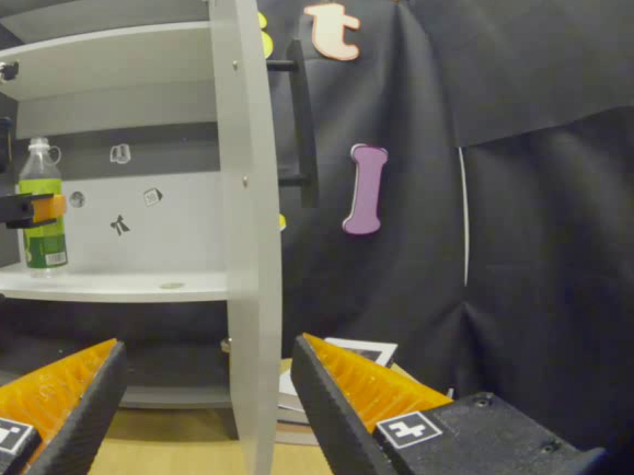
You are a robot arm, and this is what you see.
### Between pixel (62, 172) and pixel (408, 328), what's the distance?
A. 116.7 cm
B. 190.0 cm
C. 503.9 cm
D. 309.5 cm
A

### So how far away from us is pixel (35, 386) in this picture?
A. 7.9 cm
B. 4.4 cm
A

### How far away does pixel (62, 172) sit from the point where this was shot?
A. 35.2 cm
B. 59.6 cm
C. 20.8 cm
B

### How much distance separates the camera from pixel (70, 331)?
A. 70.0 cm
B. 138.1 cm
A

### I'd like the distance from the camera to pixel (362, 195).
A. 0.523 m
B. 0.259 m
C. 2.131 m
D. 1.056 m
D

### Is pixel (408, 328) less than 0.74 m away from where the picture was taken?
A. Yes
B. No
B

